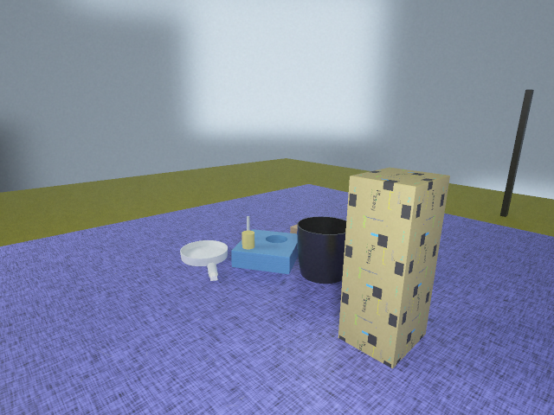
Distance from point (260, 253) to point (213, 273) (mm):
89
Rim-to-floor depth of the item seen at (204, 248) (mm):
12
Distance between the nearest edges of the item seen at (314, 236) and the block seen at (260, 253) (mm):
11
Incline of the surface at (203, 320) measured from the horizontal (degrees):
0
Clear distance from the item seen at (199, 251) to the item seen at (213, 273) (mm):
10
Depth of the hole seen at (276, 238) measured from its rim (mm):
9
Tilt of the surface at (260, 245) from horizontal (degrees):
1
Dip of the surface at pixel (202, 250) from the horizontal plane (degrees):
2
